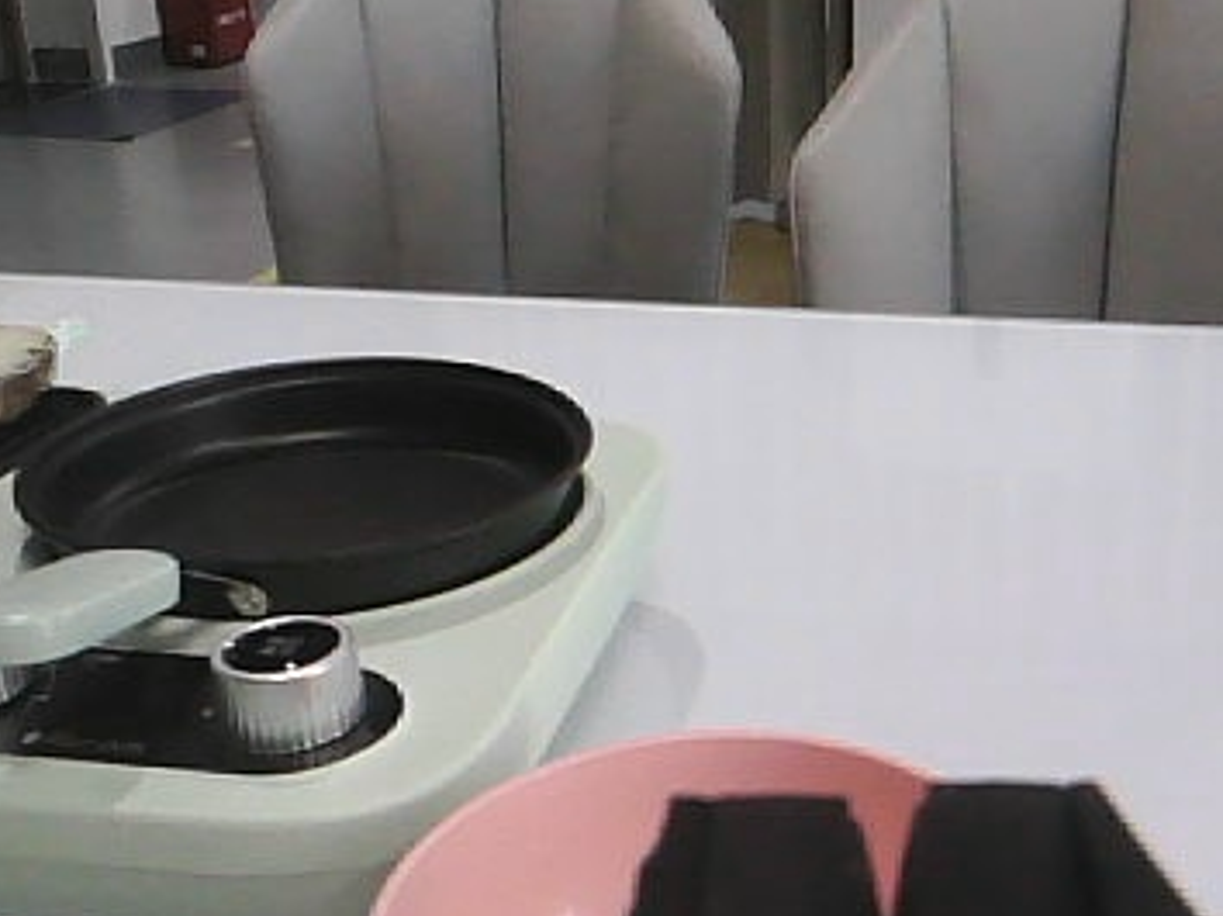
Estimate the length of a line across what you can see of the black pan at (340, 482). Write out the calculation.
Real size ~ 16.2 cm
Opposite edges: (15, 485), (578, 485)
Size in pixels = 578 - 15 = 563 px
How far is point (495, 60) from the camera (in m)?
1.807
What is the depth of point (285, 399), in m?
0.579
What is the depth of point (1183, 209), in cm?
132.4
